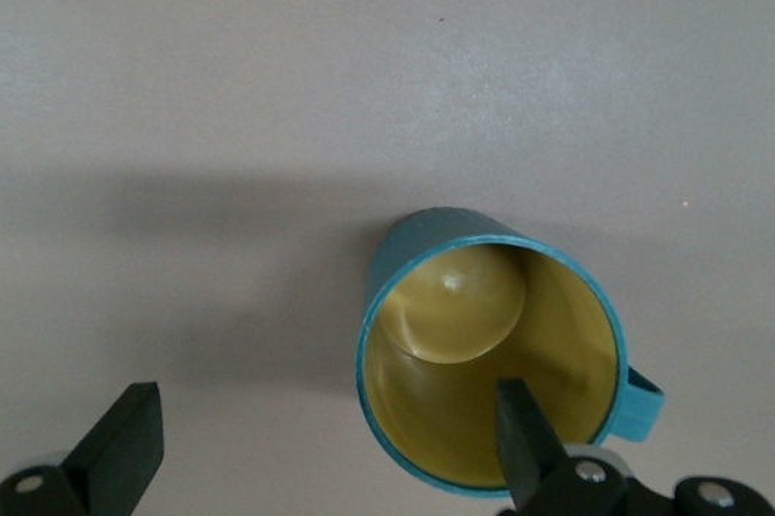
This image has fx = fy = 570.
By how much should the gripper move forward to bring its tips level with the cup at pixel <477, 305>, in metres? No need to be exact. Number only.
0.09
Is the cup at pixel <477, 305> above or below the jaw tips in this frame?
Above
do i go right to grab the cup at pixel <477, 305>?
Yes
